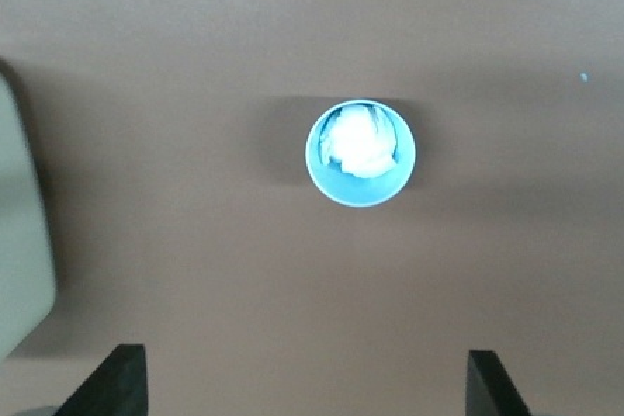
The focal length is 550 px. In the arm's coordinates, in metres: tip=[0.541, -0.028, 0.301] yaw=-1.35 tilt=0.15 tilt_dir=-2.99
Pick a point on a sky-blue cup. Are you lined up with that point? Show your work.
Sky-blue cup: at (352, 191)
Spot straight below the gripper: (331, 175)
Gap right in the picture: about 0.015 m
Gap up in the picture: about -0.012 m
Picture right, in the arm's axes = (cos(yaw), sin(yaw)) = (cos(-1.35), sin(-1.35)) = (0.219, -0.976)
Picture up, in the arm's axes = (-sin(yaw), cos(yaw)) = (0.976, 0.219)
Move = gap right * picture right + gap up * picture up = 0.015 * (0.219, -0.976) + (-0.012) * (0.976, 0.219) = (-0.008, -0.017) m
Goal = tip + move = (0.541, -0.028) + (-0.008, -0.017) = (0.533, -0.045) m
Distance to move = sqrt((-0.008)^2 + (-0.017)^2) = 0.019 m
Lined up (within 0.02 m)? 0.019 < 0.02, so yes
